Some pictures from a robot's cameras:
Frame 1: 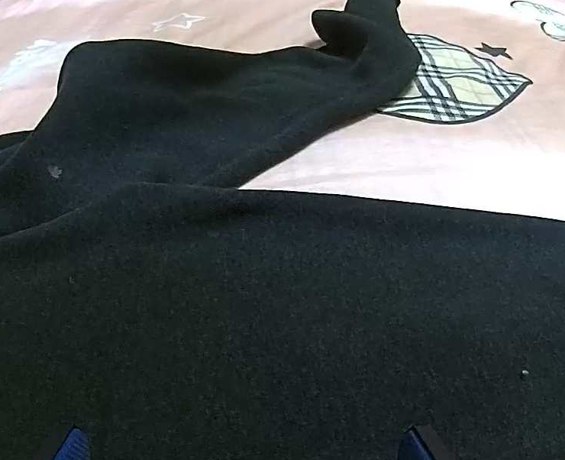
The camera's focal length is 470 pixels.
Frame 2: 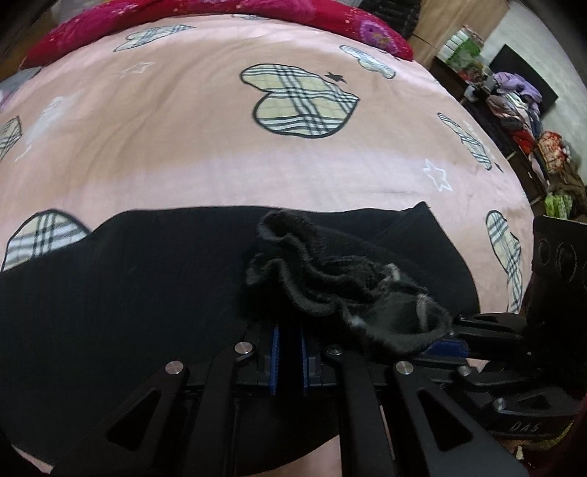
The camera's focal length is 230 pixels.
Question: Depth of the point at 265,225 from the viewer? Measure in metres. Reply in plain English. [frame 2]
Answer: About 0.114 meters from the camera.

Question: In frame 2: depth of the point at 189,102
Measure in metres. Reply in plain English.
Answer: About 0.222 meters from the camera.

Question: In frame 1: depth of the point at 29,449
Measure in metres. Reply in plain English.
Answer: About 0.137 meters.

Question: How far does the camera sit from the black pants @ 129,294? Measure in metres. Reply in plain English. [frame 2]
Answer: Looks like 0.108 meters.

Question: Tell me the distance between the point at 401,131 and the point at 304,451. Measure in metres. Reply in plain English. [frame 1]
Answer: I'd say 0.231 meters.

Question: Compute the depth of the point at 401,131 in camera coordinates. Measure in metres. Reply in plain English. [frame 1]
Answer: The camera is 0.310 meters from the point at 401,131.

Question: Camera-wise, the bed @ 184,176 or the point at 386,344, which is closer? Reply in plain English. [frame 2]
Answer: The point at 386,344 is nearer.

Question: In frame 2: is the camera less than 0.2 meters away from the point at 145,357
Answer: Yes.

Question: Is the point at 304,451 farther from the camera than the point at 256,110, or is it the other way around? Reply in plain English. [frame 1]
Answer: The point at 256,110, by depth.

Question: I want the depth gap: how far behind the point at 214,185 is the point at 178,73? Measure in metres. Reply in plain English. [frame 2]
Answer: Close to 0.069 meters.

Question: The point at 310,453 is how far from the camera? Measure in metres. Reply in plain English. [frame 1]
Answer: Roughly 0.141 meters.

